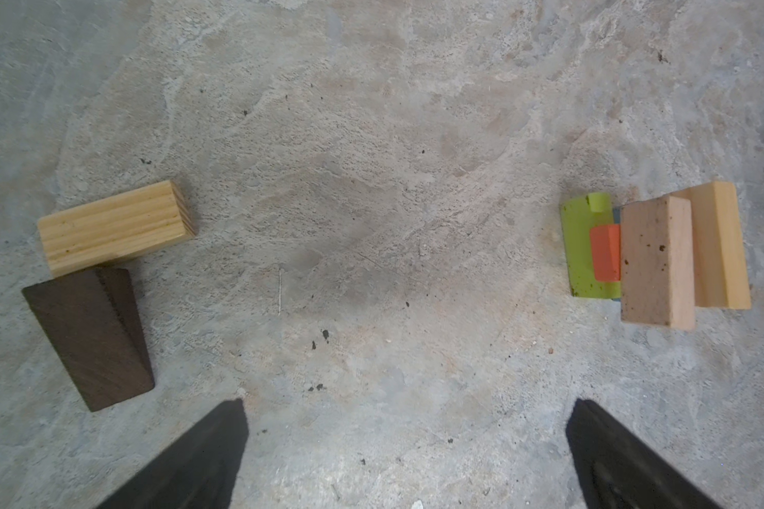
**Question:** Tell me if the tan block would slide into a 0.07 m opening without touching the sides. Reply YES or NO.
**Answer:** YES

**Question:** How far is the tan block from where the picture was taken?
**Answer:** 0.172 m

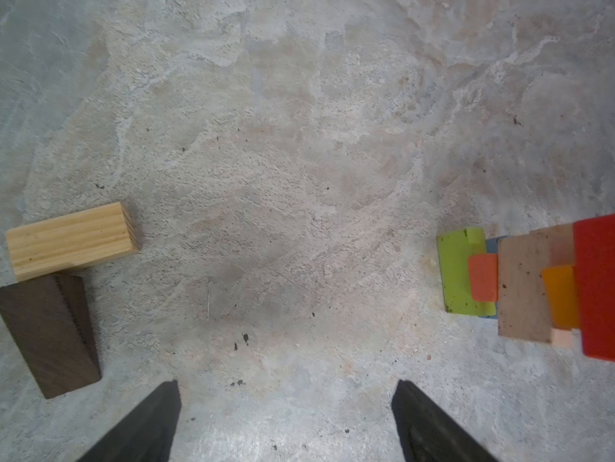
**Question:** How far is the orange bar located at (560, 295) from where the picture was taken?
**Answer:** 0.131 m

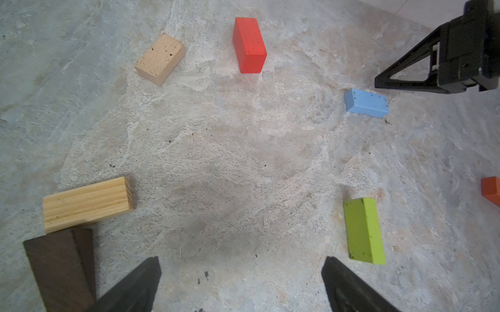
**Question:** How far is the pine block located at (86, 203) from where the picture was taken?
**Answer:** 0.148 m

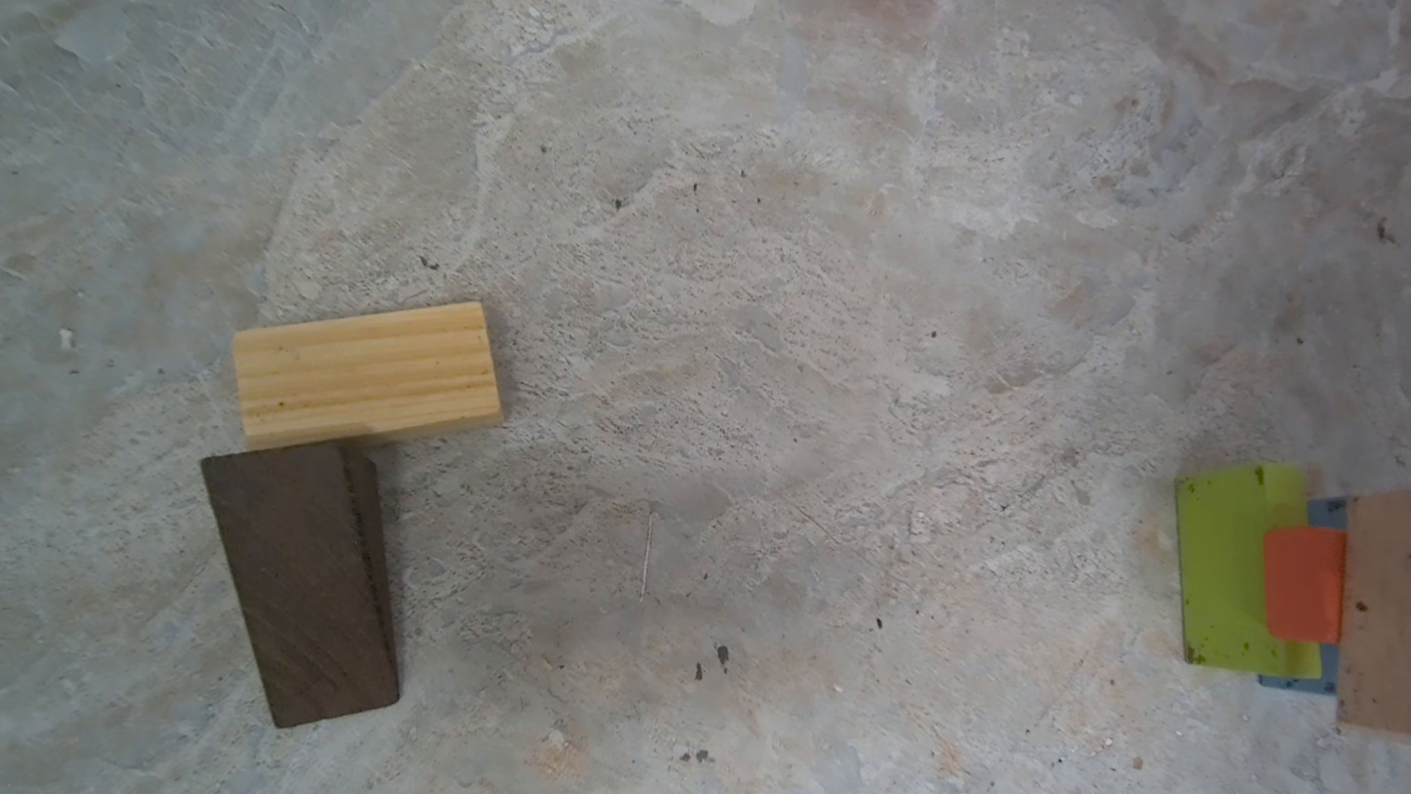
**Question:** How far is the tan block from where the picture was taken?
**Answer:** 0.158 m

